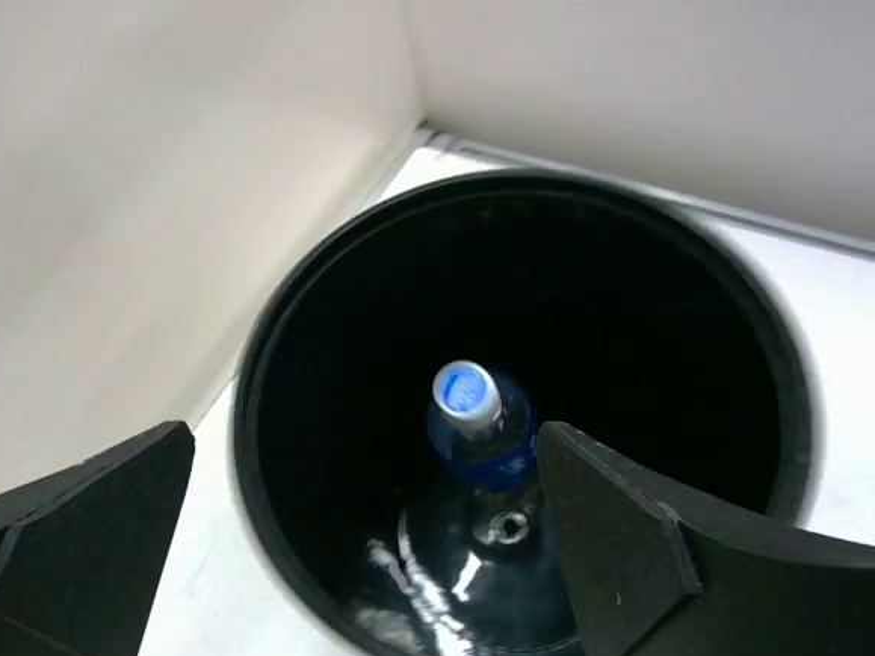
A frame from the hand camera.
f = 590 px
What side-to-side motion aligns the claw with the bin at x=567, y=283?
right 9.9 cm
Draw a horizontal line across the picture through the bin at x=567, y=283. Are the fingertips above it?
no
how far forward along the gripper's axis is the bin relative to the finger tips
~15.6 cm
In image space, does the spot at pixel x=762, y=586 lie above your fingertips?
no
